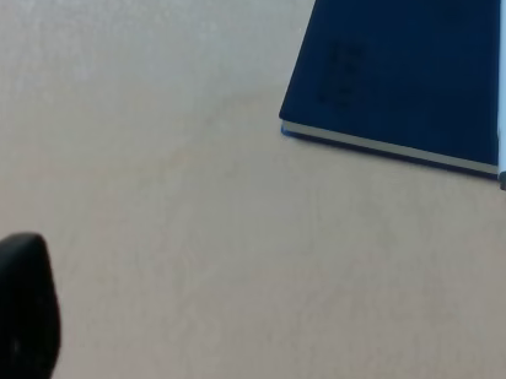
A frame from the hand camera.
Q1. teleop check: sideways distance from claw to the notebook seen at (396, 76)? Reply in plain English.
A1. The sideways correction needed to align the end effector with the notebook seen at (396, 76) is 2.9 centimetres to the right.

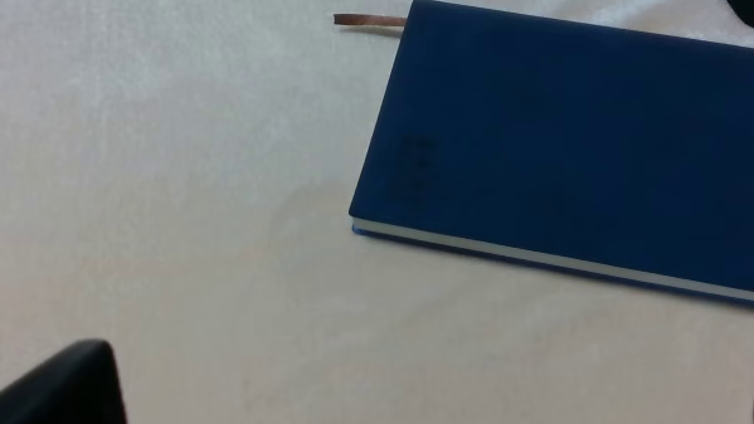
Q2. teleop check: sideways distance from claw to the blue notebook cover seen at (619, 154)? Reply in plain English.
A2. The sideways correction needed to align the end effector with the blue notebook cover seen at (619, 154) is 10.4 centimetres to the right.

